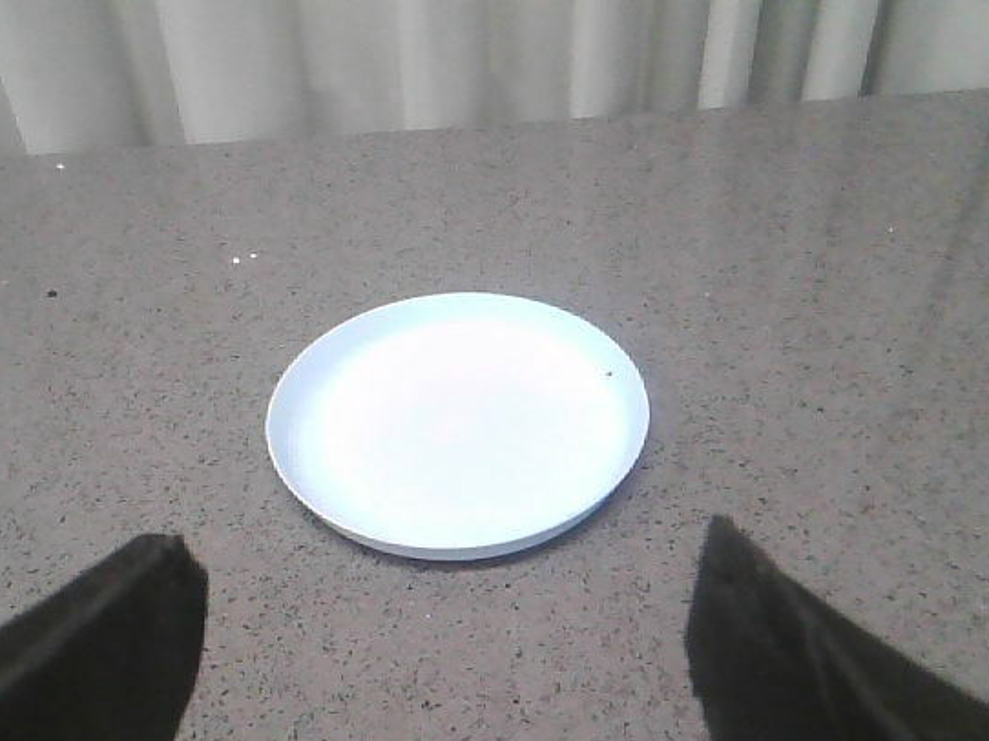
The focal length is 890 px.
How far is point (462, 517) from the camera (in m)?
0.406
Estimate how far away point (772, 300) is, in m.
0.515
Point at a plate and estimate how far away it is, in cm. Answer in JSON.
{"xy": [457, 424], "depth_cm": 45.5}
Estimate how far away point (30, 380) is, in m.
0.505
